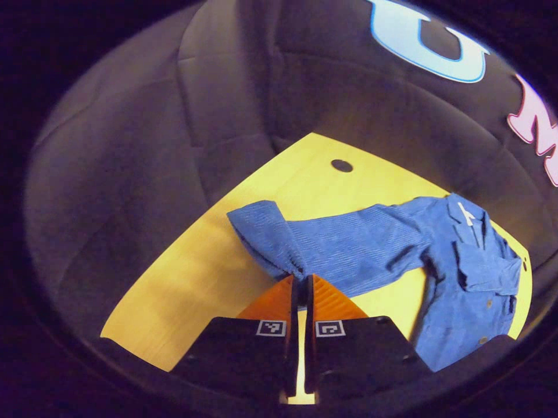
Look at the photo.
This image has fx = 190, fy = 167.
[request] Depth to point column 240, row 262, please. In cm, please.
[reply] 21.2 cm
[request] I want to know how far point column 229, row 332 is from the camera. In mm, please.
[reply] 66 mm
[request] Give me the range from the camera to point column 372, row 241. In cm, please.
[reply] 22.0 cm
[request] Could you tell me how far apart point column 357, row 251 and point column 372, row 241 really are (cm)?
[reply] 3.0 cm
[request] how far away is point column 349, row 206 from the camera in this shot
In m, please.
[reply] 0.284 m
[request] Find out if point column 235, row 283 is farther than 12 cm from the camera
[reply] yes
